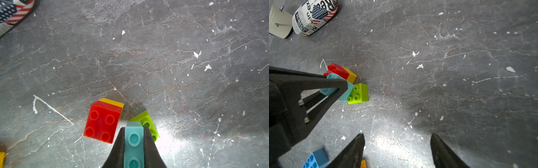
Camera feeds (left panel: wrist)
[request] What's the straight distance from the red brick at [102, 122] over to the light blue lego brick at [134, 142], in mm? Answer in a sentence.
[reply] The vector from the red brick at [102, 122] to the light blue lego brick at [134, 142] has a length of 42 mm.
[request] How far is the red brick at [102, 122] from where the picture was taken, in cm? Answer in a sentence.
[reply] Looking through the camera, the red brick at [102, 122] is about 9.5 cm away.
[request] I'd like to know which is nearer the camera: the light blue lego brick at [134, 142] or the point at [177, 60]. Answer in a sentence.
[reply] Checking the light blue lego brick at [134, 142] against the point at [177, 60], the one with less depth is the light blue lego brick at [134, 142].
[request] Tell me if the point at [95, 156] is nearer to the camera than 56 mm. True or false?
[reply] false
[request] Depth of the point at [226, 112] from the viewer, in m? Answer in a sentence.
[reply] Seen from the camera, the point at [226, 112] lies at a depth of 0.135 m.
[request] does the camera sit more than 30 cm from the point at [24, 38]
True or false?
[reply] false
